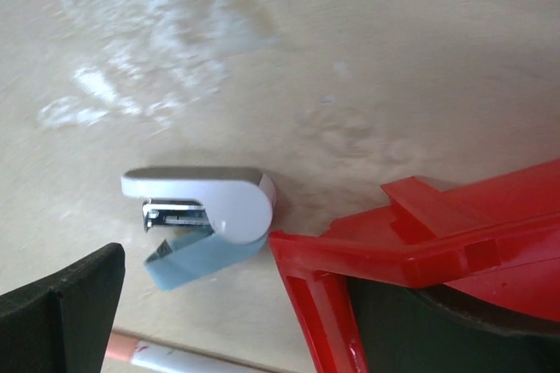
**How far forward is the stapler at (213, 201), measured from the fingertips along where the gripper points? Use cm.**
Approximately 2.1 cm.

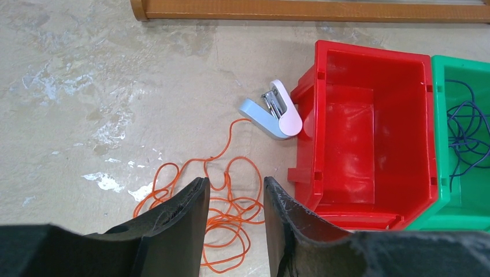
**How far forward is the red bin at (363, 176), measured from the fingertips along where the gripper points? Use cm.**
Approximately 8.8 cm.

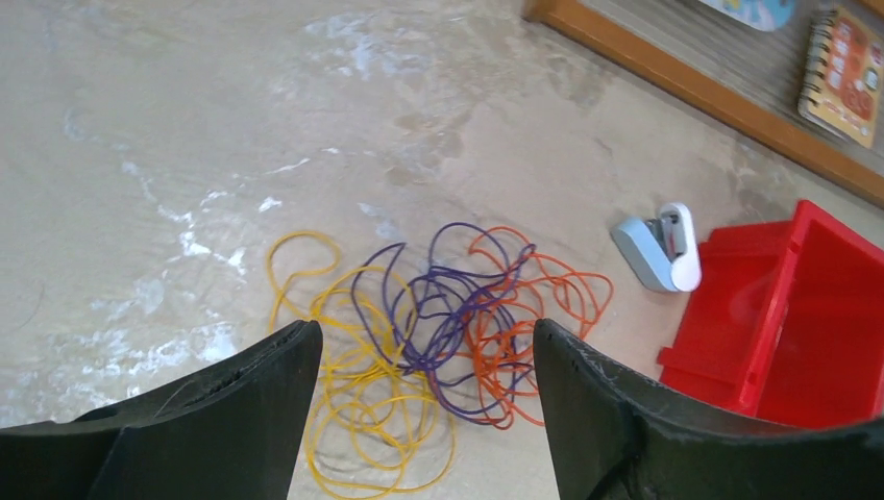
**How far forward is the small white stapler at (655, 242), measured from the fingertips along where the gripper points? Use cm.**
Approximately 14.1 cm.

